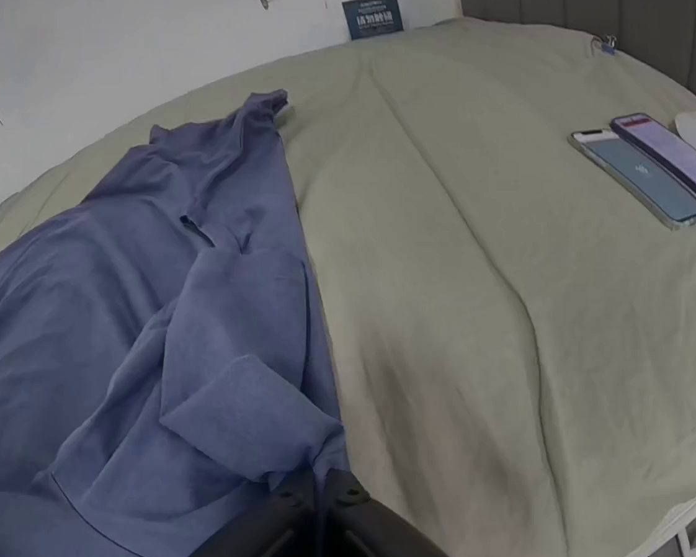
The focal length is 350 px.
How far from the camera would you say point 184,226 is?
0.278 metres

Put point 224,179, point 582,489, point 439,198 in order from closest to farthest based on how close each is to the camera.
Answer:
point 582,489 < point 439,198 < point 224,179

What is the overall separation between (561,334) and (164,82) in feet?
3.888

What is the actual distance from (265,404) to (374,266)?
0.119 m

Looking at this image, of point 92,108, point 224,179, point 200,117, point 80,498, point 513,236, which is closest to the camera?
point 80,498

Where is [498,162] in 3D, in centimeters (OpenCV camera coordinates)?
(12.8, -10.2, 27.8)

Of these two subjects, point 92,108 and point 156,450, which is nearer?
point 156,450

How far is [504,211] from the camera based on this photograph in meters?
0.235

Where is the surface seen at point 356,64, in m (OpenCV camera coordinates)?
(0.022, -0.386, 0.568)

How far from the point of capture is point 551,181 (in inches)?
9.94

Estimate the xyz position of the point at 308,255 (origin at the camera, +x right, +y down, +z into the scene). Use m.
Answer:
(-0.026, -0.016, 0.236)

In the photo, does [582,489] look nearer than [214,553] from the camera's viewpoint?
No

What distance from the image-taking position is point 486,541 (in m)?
0.106

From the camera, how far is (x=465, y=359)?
16.5cm

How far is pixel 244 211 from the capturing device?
0.885ft

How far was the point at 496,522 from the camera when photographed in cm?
11.1

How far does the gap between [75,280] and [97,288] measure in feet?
0.153

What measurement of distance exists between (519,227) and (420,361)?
0.123m

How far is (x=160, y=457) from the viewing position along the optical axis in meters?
0.142

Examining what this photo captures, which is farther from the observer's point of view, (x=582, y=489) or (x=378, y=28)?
(x=378, y=28)

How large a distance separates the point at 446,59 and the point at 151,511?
0.662 meters

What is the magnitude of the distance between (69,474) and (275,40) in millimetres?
1152

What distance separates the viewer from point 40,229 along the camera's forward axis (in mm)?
364
